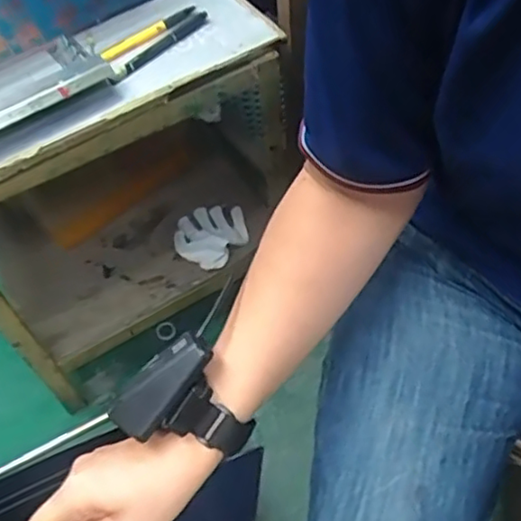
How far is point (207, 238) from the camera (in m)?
0.93
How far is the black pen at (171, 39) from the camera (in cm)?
68.6
